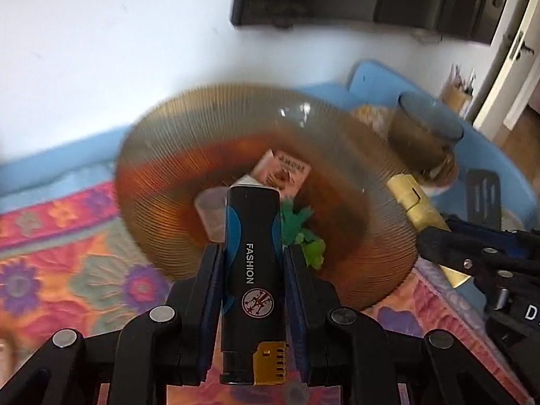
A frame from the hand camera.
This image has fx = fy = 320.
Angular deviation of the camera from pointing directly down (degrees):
42
